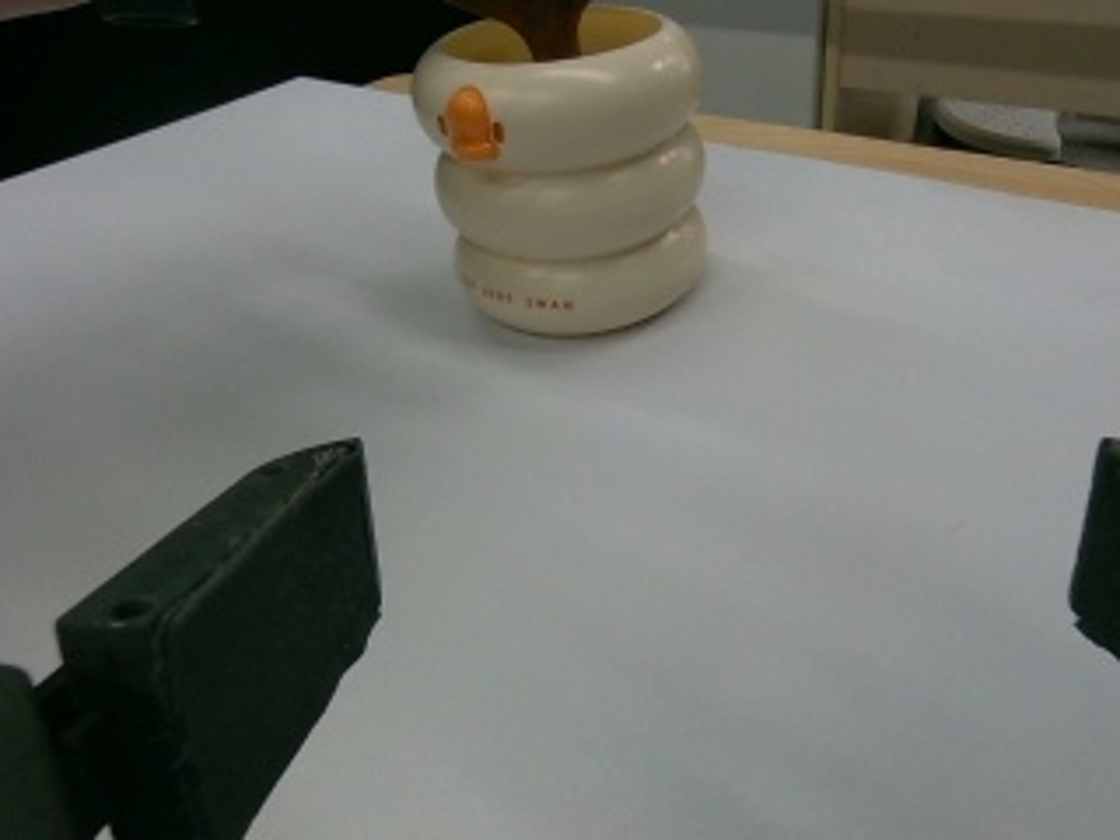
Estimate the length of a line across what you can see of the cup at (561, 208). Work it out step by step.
Real span ≈ 9.4 cm
Edges: (555, 54), (566, 334)
Span in the image = √((566 − 555)² + (334 − 54)²) = 280 px
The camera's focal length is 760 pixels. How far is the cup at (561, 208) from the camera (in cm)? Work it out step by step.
Distance = focal length × real span / span in the image = 760 × 9.4 / 280 = 25.5 cm
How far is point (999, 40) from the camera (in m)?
1.245
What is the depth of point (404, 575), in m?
0.210
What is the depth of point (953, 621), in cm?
18.7
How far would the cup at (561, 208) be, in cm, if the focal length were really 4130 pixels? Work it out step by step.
Distance = focal length × real span / span in the image = 4130 × 9.4 / 280 = 138.7 cm
